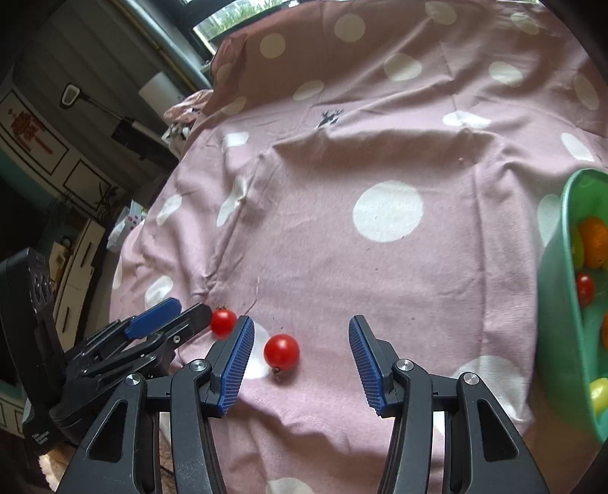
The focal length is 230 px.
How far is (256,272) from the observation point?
0.24 meters

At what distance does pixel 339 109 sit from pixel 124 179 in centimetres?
221.4

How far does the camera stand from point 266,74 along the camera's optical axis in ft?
1.39

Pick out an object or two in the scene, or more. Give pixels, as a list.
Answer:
- green bowl [559, 304]

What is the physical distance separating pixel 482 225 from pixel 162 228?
44.9 centimetres

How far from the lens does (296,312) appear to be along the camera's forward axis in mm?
202

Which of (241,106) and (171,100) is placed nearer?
(241,106)

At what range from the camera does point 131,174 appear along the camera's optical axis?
1.58m

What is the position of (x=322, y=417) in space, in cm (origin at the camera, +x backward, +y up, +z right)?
(-12.7, -10.1, 1.3)

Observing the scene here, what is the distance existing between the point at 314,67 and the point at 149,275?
20.40 inches

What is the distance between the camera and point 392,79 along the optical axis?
0.930ft

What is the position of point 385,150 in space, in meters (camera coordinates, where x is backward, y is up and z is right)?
(-0.220, 0.118, 0.088)

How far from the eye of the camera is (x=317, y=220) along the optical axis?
239 mm

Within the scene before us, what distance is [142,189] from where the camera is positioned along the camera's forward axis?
169.1 centimetres

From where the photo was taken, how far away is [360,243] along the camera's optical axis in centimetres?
20.7

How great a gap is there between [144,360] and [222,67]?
0.67 m

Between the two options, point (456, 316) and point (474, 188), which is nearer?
point (456, 316)

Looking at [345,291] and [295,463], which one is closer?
[295,463]
